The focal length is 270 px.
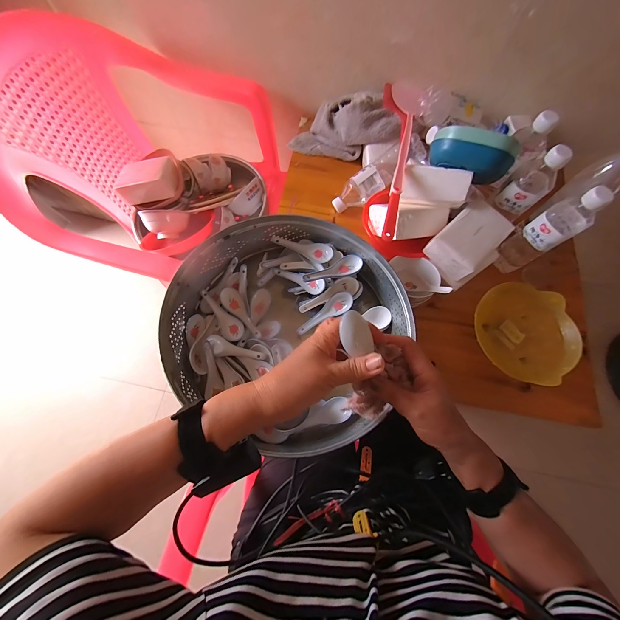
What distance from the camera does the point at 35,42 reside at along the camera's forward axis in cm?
52.4

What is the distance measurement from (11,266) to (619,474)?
2806 millimetres

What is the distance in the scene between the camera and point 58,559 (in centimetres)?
18.6

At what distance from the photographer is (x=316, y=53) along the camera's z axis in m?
0.648

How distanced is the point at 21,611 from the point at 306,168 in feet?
2.475

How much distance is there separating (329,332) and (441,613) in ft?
0.840

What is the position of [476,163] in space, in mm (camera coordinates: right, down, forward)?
(282, -249, 465)

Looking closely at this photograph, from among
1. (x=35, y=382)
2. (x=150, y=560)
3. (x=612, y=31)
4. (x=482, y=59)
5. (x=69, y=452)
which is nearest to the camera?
(x=150, y=560)

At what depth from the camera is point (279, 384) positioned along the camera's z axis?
0.841 feet

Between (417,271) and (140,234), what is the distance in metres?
0.693

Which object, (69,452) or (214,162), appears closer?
(214,162)

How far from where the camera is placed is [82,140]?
63.2cm

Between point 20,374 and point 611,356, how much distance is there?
8.485 ft

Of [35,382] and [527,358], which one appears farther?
[35,382]

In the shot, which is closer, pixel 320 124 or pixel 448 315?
pixel 448 315

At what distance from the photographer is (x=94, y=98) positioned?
0.627m

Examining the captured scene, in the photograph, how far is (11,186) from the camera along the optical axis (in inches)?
19.82

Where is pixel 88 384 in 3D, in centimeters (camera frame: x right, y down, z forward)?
(-84.2, 28.1, 104.2)

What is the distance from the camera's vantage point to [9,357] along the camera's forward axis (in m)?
1.124

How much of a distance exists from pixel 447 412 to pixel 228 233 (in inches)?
17.25

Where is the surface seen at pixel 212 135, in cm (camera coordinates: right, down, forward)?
(-33.0, -58.8, 92.5)

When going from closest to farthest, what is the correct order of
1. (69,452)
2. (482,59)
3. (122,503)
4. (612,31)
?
(122,503) < (612,31) < (482,59) < (69,452)

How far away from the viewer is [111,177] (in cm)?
70.3
